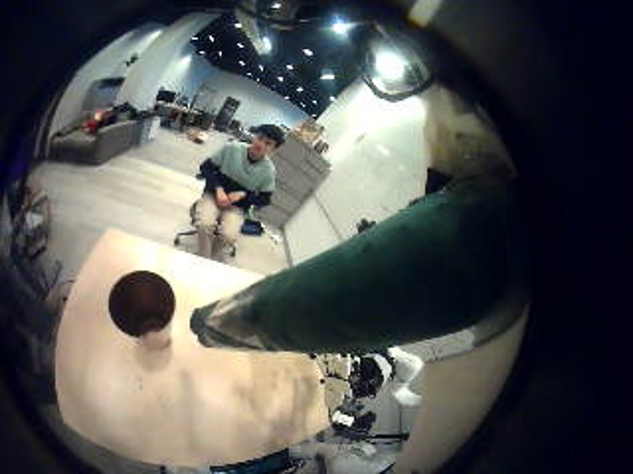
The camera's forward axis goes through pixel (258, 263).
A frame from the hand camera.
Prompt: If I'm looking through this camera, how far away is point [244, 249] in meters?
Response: 1.91

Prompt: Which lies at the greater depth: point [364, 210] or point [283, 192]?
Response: point [283, 192]

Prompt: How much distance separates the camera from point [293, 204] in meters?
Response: 2.38

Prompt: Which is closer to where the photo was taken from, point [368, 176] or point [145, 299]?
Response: point [145, 299]

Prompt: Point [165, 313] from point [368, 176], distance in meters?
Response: 2.16

